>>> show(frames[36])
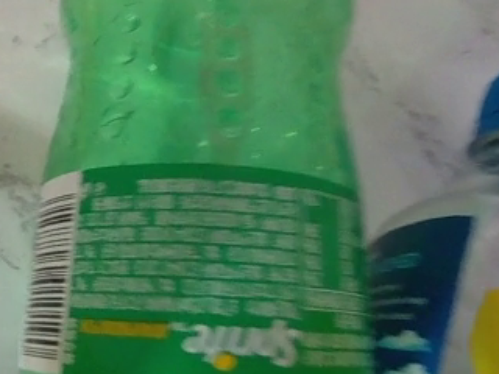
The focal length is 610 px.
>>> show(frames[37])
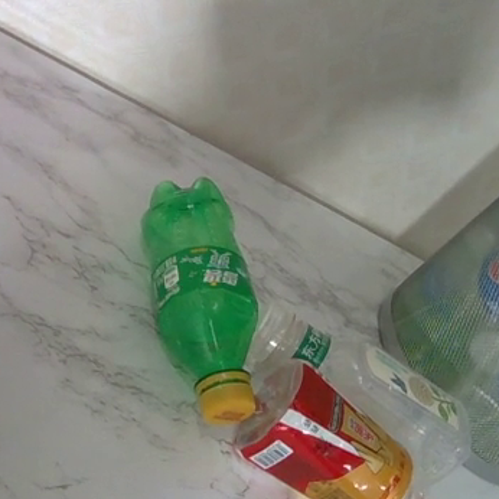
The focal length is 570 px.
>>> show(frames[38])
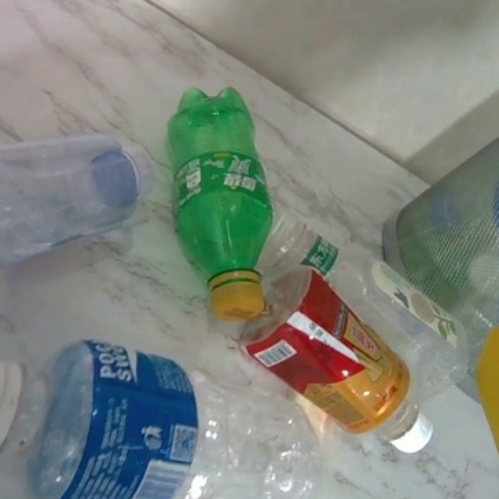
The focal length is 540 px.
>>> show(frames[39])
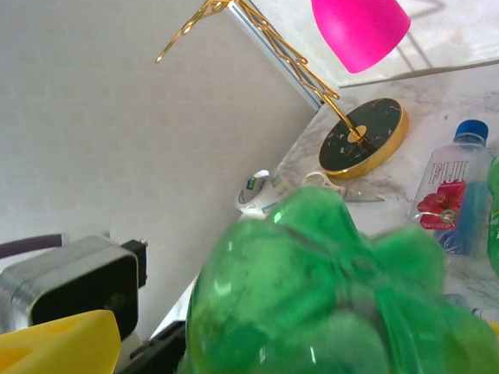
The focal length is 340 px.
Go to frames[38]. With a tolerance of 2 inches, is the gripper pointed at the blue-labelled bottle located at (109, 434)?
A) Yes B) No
B
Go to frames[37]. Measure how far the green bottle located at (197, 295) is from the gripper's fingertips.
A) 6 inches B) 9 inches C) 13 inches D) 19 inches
B
